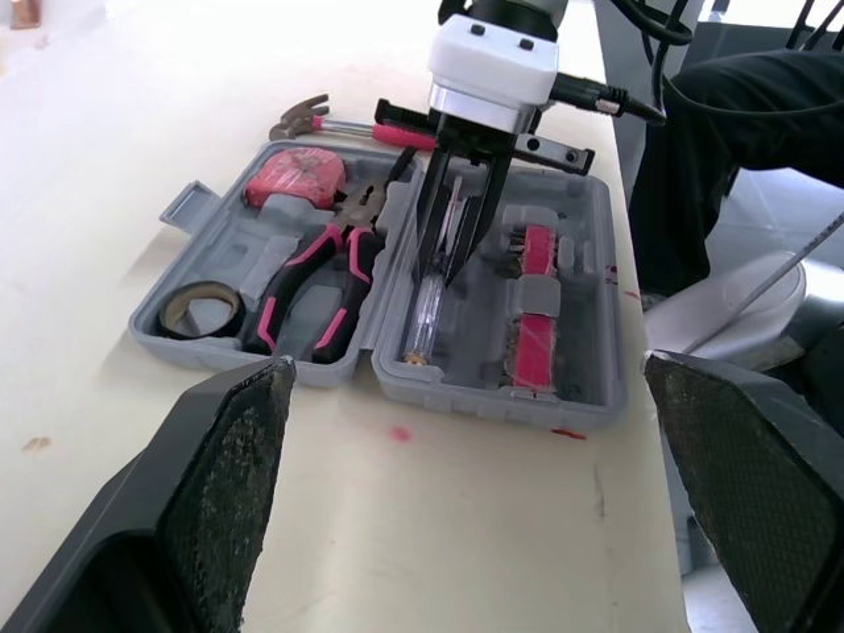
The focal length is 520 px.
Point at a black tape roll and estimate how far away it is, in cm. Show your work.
Location: (174, 309)
Edges: (159, 313), (244, 307)
Apparent size = √((244 - 159)² + (313 - 307)²) = 85 px
Real size ≈ 4.3 cm
Depth = focal length · real size / apparent size = 520 · 4.3 / 85 = 26.3 cm
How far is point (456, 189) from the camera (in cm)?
29.6
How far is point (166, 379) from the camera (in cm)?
24.9
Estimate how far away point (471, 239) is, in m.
0.269
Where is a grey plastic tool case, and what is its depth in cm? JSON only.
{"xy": [239, 244], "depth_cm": 30.7}
